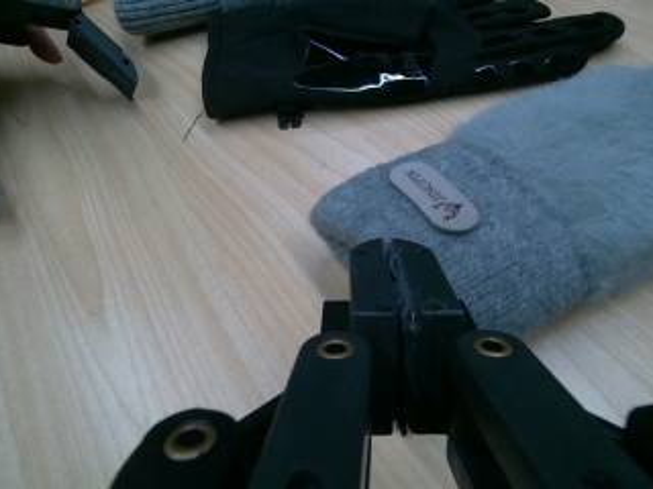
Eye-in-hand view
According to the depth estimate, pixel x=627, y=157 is 146 millimeters from the camera.
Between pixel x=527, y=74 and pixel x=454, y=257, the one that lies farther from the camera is pixel x=527, y=74.
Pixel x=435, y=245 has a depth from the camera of 128 millimeters.
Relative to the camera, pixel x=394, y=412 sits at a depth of 77 millimeters.
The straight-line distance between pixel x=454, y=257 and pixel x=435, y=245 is 6 millimeters.
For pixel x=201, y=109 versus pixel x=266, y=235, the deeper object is pixel x=201, y=109.
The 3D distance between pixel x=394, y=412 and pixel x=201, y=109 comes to 208 millimeters.
